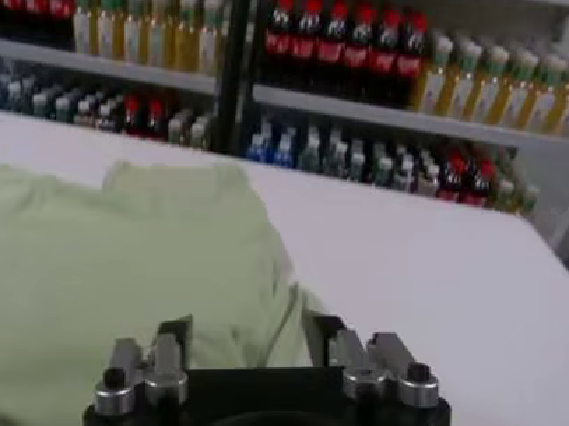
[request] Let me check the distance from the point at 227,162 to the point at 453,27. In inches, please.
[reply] 46.5
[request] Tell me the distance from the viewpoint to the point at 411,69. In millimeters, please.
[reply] 1279
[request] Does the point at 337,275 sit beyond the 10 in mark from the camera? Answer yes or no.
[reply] yes
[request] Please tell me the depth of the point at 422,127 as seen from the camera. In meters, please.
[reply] 1.318
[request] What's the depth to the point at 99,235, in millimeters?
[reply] 438
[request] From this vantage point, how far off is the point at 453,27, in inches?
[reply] 59.7
